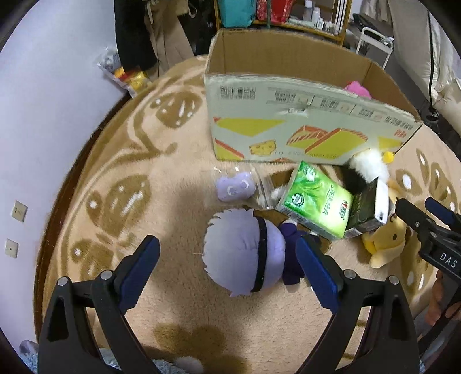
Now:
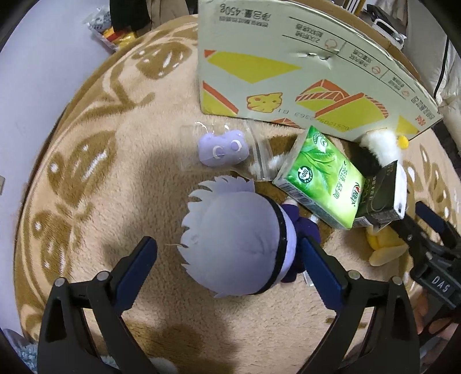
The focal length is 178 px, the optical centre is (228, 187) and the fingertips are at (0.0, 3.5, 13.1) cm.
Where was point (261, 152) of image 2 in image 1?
[264, 186]
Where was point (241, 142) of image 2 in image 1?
[248, 181]
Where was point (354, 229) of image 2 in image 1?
[350, 239]
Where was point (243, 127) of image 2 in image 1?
[250, 168]
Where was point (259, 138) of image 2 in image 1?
[262, 175]
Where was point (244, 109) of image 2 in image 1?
[249, 155]
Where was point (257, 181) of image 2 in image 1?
[262, 210]
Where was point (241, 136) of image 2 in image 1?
[247, 176]
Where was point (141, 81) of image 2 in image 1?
[162, 130]
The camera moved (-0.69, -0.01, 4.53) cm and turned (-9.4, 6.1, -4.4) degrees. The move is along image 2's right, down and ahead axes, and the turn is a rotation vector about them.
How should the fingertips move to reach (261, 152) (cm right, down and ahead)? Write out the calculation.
In image 1: (264, 186)
Lens distortion: small
Corrected for the turn = (264, 186) rotated by (9.4, -6.1, 4.4) degrees = (246, 159)
Disparity in x = 246 - 261 = -15 px
Pixels from centre = 246 - 228 = 18 px
Depth = (focal length * move right - pixels from centre * move ahead) / disparity = (178 * (-0.69) - 18 * 4.53) / (-15) = (-122.82 - 81.54) / (-15) = -204.36 / (-15) = 13.6 cm
Right of the camera = (x - centre x) * depth / focal length = (261 - 228) * 13.6 / 178 = 2.5 cm
Down from the camera = (y - centre y) * depth / focal length = (152 - 187) * 13.6 / 178 = -2.7 cm
Offset = (right, down, depth) - fingertips = (2.5, -2.7, 13.6) - (0.0, 3.5, 13.1) = (2.5, -6.2, 0.5) cm
If I closed now, would that point be between the fingertips? no
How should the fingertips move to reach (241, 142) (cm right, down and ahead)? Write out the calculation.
In image 1: (248, 181)
Lens distortion: small
Corrected for the turn = (248, 181) rotated by (9.4, -6.1, 4.4) degrees = (231, 152)
Disparity in x = 231 - 241 = -10 px
Pixels from centre = 231 - 228 = 3 px
Depth = (focal length * move right - pixels from centre * move ahead) / disparity = (178 * (-0.69) - 3 * 4.53) / (-10) = (-122.82 - 13.59) / (-10) = -136.41 / (-10) = 13.6 cm
Right of the camera = (x - centre x) * depth / focal length = (241 - 228) * 13.6 / 178 = 1.0 cm
Down from the camera = (y - centre y) * depth / focal length = (142 - 187) * 13.6 / 178 = -3.4 cm
Offset = (right, down, depth) - fingertips = (1.0, -3.4, 13.6) - (0.0, 3.5, 13.1) = (1.0, -6.9, 0.5) cm
If I closed now, would that point be between the fingertips? no
